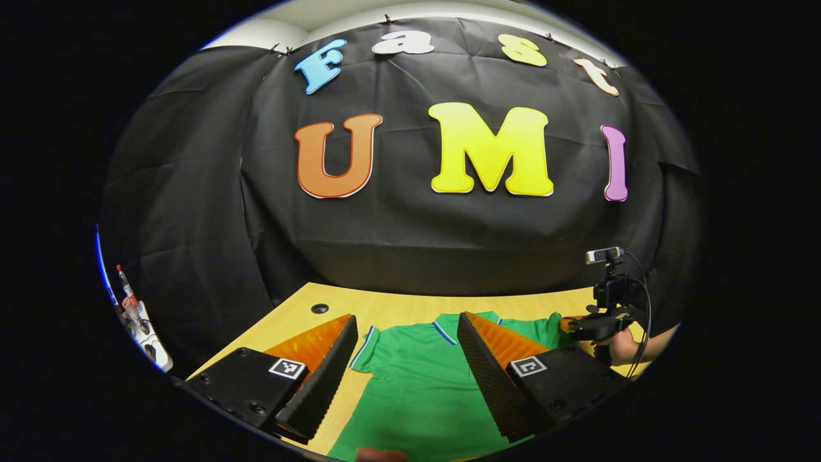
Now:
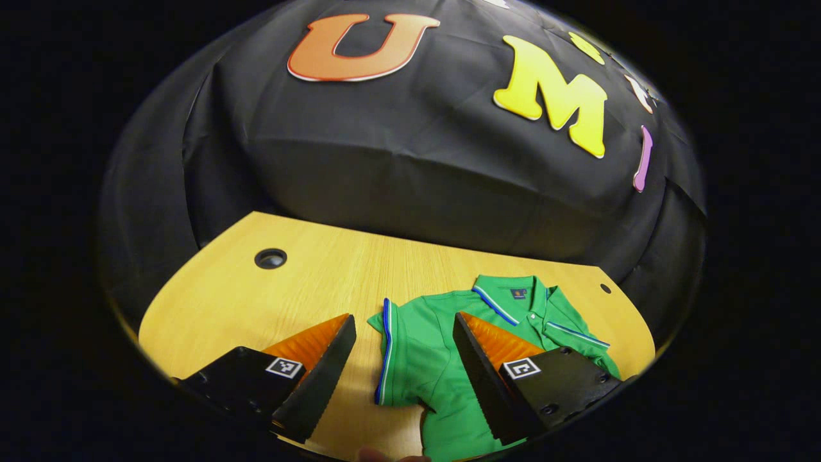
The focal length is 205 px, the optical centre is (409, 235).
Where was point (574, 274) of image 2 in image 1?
[554, 300]
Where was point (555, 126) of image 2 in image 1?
[490, 188]
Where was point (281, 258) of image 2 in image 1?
[325, 308]
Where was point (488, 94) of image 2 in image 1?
[428, 184]
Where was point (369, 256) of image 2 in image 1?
[375, 305]
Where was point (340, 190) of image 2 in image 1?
[356, 268]
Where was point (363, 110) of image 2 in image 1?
[355, 219]
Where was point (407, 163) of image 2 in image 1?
[388, 249]
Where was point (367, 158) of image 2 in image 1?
[365, 249]
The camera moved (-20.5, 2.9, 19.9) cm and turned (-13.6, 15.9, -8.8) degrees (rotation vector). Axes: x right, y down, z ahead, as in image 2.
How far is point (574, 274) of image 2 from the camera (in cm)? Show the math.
Match in image 1: (554, 300)
Lens distortion: too large to triangulate
Estimated depth ~ 40.6 cm
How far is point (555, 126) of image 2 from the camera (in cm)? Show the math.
Match in image 1: (490, 188)
Lens distortion: too large to triangulate
Estimated depth ~ 28.5 cm
